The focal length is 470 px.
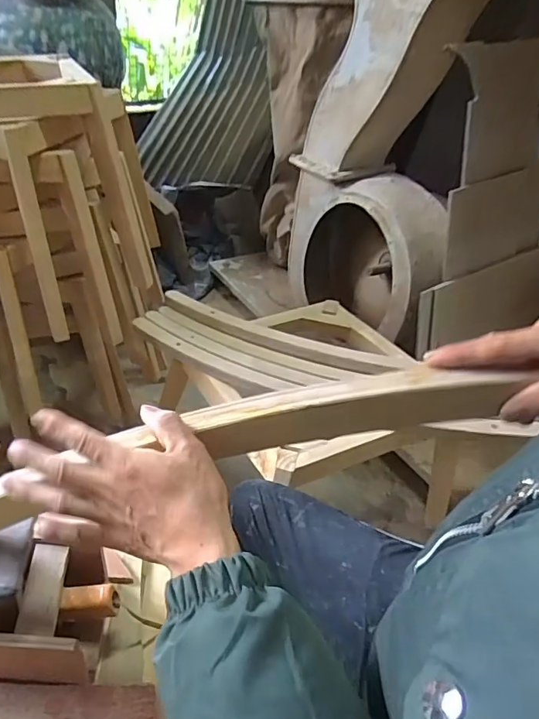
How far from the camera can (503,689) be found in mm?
136

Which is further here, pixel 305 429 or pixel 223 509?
pixel 305 429

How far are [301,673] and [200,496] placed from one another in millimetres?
125

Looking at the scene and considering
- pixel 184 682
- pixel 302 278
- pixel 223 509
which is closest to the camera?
pixel 184 682

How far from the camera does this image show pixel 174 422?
13.68 inches

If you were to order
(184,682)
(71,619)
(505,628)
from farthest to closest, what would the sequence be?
(71,619)
(184,682)
(505,628)

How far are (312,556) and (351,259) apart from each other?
123.2cm

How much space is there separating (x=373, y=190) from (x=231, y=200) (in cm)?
120.6

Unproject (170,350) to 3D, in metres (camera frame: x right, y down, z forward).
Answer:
(-0.231, -0.009, 1.029)

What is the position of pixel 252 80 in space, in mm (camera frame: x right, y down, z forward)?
(-149, -1330, 2617)

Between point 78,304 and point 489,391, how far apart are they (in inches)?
37.57

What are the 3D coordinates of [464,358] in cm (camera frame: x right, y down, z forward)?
(13.5, 0.7, 39.4)

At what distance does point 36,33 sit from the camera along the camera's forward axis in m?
1.53

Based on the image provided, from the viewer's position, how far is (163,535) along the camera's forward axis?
30.9 cm

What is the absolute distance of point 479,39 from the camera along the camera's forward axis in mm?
1290

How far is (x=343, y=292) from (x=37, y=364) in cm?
110.9

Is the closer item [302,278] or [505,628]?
[505,628]

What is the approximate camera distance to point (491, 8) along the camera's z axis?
4.039ft

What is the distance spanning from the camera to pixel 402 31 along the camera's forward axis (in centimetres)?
124.0

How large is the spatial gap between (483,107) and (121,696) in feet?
4.70

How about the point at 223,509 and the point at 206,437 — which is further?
the point at 206,437

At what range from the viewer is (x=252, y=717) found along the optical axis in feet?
0.71

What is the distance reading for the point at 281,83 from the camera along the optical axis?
5.600 ft
